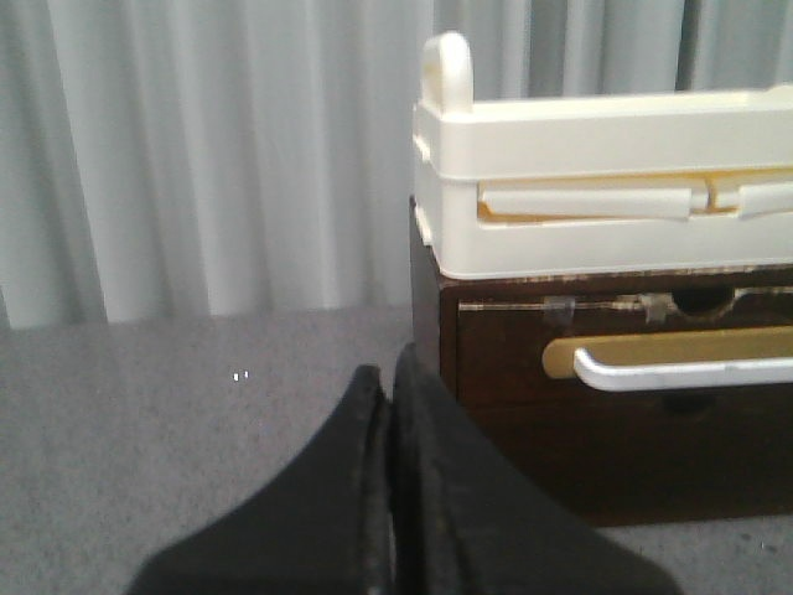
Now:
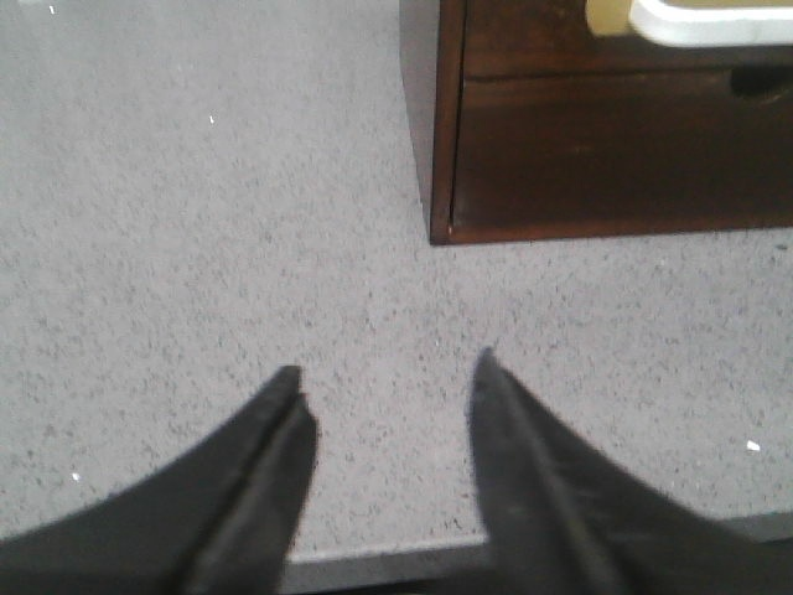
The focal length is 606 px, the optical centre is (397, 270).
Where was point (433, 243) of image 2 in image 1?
hidden
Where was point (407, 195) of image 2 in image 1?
hidden
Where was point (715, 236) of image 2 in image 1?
[687, 526]
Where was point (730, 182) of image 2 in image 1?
[686, 481]
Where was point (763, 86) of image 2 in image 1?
[688, 408]
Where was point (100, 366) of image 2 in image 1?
out of view
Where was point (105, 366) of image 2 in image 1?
out of view
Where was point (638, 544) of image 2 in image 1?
on the gripper
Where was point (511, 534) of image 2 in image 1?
on the gripper
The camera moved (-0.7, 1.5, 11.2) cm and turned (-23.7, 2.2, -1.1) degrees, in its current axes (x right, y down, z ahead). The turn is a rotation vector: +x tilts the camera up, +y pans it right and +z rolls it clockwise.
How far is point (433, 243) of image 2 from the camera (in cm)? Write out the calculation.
In image 1: hidden, so can't triangulate
Estimated depth: about 38.2 cm
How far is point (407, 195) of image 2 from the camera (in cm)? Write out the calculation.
In image 1: hidden, so can't triangulate
Estimated depth: about 42.2 cm
